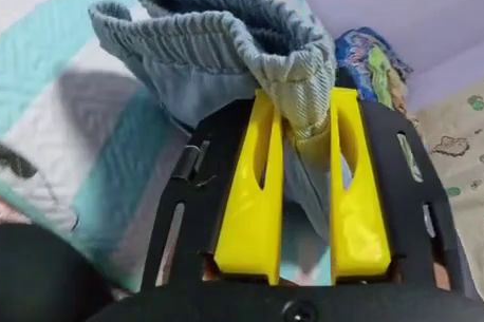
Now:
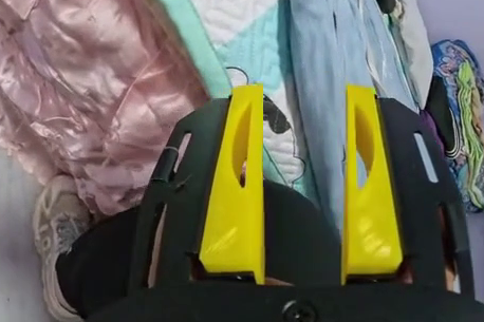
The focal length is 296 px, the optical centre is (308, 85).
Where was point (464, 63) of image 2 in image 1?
[373, 49]
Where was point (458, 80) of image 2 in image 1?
[369, 67]
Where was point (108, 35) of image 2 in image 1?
out of view
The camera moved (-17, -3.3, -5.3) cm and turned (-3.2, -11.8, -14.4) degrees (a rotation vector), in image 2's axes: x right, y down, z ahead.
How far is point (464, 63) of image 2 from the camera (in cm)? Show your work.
Match in image 1: (373, 49)
Lens distortion: too large to triangulate
Depth ≈ 170.9 cm
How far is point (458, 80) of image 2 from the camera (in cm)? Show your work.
Match in image 1: (369, 67)
Lens distortion: too large to triangulate
Depth ≈ 160.6 cm
